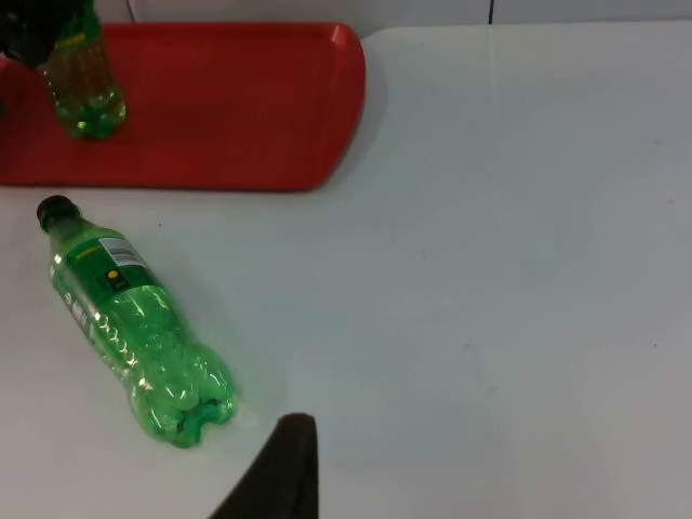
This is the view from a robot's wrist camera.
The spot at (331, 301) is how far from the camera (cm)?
49.3 cm

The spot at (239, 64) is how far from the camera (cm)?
69.9 cm

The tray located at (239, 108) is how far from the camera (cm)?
65.0 cm

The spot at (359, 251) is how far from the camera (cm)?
52.4 cm

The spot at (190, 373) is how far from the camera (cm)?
40.8 cm

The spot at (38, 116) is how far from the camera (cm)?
65.9 cm

